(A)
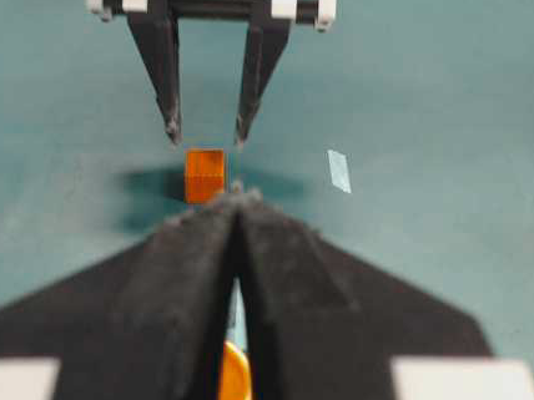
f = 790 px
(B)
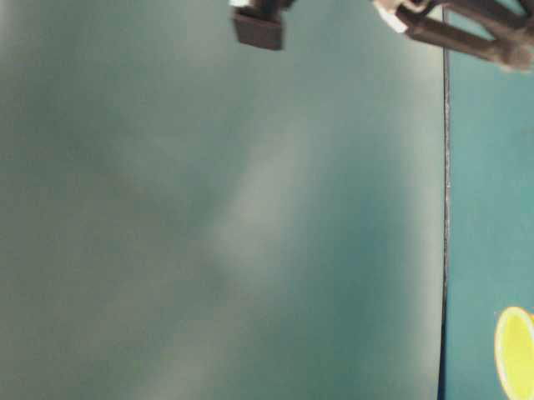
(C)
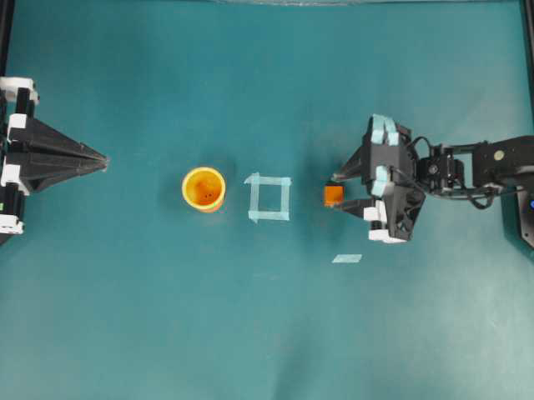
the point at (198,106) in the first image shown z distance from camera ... 60.3 centimeters
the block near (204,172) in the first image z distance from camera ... 51.1 centimeters
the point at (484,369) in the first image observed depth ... 6.5 centimeters
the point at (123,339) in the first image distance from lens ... 6.7 centimeters
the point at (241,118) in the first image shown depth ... 46.2 centimeters
